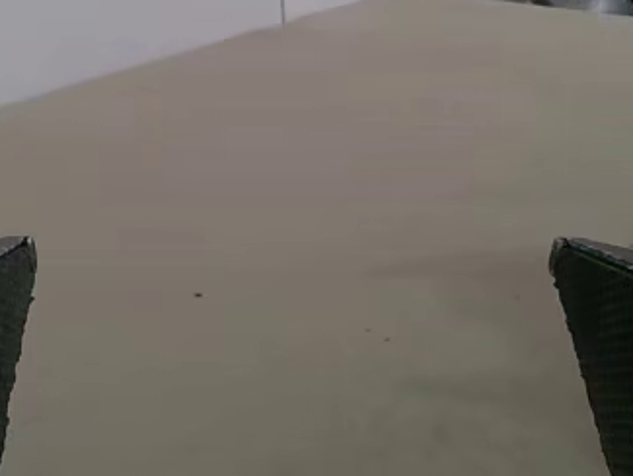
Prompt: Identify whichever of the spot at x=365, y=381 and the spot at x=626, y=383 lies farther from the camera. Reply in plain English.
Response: Farther: the spot at x=365, y=381

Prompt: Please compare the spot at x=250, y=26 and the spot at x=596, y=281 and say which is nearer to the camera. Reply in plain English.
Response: That would be the spot at x=596, y=281.

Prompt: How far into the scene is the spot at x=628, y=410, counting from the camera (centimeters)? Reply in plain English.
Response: It's 9.3 cm away.

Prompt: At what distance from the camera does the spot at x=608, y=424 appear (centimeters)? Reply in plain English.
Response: It's about 9.7 cm away.

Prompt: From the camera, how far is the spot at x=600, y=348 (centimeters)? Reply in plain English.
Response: I'd estimate 9.8 cm.

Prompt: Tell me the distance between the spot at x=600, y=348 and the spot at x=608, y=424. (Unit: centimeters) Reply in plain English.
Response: 0.9 cm or so.

